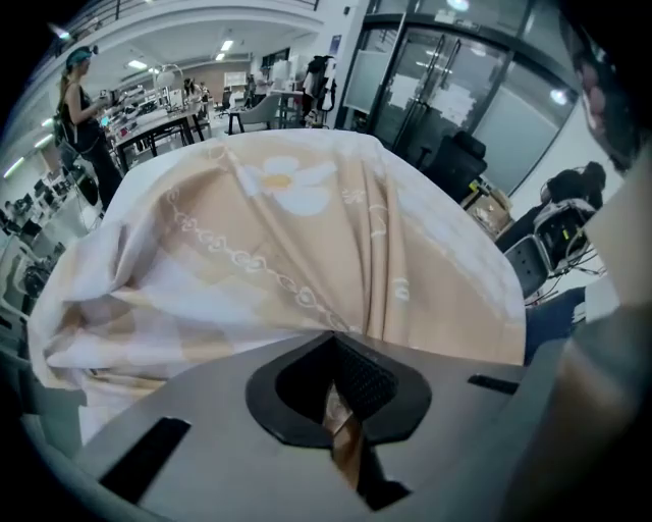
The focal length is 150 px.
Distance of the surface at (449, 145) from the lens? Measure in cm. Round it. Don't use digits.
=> one hundred eight centimetres
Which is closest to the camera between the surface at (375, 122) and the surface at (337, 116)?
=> the surface at (375, 122)
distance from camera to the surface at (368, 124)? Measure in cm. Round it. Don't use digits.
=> two hundred twenty-nine centimetres
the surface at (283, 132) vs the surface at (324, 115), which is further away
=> the surface at (324, 115)
